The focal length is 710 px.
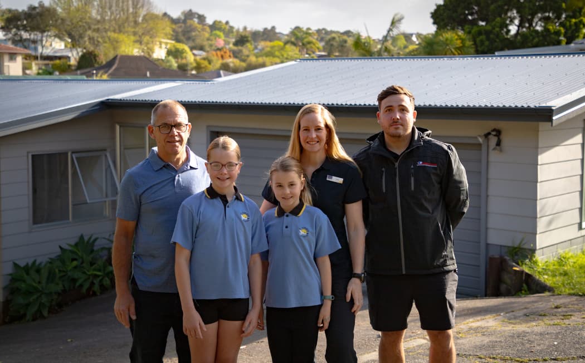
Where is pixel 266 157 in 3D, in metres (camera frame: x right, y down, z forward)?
(-0.42, -0.39, 11.59)

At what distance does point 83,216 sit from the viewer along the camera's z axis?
42.4 ft

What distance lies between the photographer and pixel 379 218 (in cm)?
429

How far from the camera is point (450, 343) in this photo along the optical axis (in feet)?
14.3

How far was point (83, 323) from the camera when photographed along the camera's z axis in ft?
33.2

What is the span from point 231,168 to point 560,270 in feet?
20.4

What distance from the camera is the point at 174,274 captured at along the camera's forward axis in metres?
4.13

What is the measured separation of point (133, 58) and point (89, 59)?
890 cm

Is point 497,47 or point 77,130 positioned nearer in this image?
point 77,130

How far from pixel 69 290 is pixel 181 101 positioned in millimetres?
3628

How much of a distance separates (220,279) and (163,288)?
16.3 inches

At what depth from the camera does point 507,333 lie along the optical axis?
6273 millimetres

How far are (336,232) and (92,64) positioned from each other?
56.1 metres

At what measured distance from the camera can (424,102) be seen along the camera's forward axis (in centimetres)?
927

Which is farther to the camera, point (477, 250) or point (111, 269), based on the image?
point (111, 269)

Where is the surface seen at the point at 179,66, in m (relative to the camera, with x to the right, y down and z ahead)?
(-12.29, -12.54, 77.62)

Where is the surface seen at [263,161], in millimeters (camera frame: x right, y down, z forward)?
(-477, -331, 11609)

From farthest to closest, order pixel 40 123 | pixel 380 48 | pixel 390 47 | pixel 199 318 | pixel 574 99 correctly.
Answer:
pixel 390 47 → pixel 380 48 → pixel 40 123 → pixel 574 99 → pixel 199 318

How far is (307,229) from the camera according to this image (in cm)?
402

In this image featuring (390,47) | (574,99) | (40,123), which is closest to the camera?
(574,99)

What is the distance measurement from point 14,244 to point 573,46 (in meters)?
11.5

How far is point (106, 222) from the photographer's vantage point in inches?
517

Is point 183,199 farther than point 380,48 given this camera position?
No
